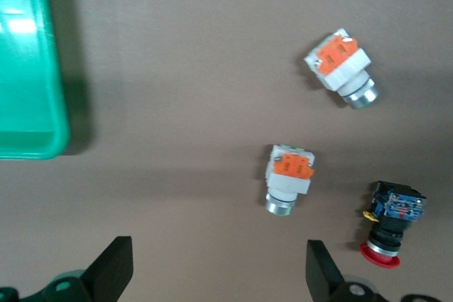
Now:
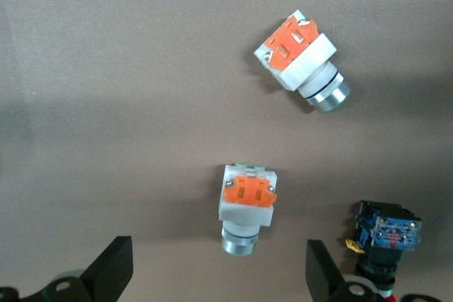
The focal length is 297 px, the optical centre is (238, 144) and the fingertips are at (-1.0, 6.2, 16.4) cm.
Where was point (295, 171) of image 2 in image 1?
[327, 153]
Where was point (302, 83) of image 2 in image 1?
[341, 85]
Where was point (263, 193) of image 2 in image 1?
[303, 168]
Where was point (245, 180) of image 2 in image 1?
[291, 157]
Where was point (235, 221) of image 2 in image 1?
[279, 188]
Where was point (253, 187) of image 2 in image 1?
[296, 163]
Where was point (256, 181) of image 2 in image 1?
[299, 158]
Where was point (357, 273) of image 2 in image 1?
[370, 238]
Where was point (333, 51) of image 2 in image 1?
[368, 62]
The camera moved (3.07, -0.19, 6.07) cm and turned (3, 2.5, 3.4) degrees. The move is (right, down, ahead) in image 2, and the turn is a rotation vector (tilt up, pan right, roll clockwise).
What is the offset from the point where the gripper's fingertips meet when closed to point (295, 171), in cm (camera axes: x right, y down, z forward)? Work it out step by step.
Match in image 1: (327, 153)
Lens distortion: small
With the camera's turn undone = (327, 153) rotated by (-3, -2.5, -3.4) degrees = (314, 164)
Disparity in x = 314 - 295 = 19 px
Pixels from centre = 314 - 238 = 76 px
Depth = (focal length * move right - pixels from centre * move ahead) / disparity = (297 * 3.07 - 76 * 6.07) / 19 = (911.79 - 461.32) / 19 = 450.47 / 19 = 23.7 cm
Right of the camera = (x - centre x) * depth / focal length = (295 - 238) * 23.7 / 297 = 4.5 cm
Down from the camera = (y - centre y) * depth / focal length = (171 - 144) * 23.7 / 297 = 2.2 cm
From the fingertips = (right, down, depth) - fingertips = (4.5, 2.2, 23.7) - (-1.0, 6.2, 16.4) = (5.5, -4.0, 7.3) cm
Between the fingers? no
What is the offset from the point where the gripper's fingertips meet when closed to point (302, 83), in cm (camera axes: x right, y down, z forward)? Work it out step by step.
Match in image 1: (341, 85)
Lens distortion: small
With the camera's turn undone = (341, 85) rotated by (-3, -2.5, -3.4) degrees = (323, 96)
Disparity in x = 323 - 302 = 21 px
Pixels from centre = 323 - 238 = 85 px
Depth = (focal length * move right - pixels from centre * move ahead) / disparity = (297 * 3.07 - 85 * 6.07) / 21 = (911.79 - 515.95) / 21 = 395.84 / 21 = 18.8 cm
Right of the camera = (x - centre x) * depth / focal length = (302 - 238) * 18.8 / 297 = 4.1 cm
Down from the camera = (y - centre y) * depth / focal length = (83 - 144) * 18.8 / 297 = -3.9 cm
From the fingertips = (right, down, depth) - fingertips = (4.1, -3.9, 18.8) - (-1.0, 6.2, 16.4) = (5.1, -10.1, 2.4) cm
Between the fingers? no
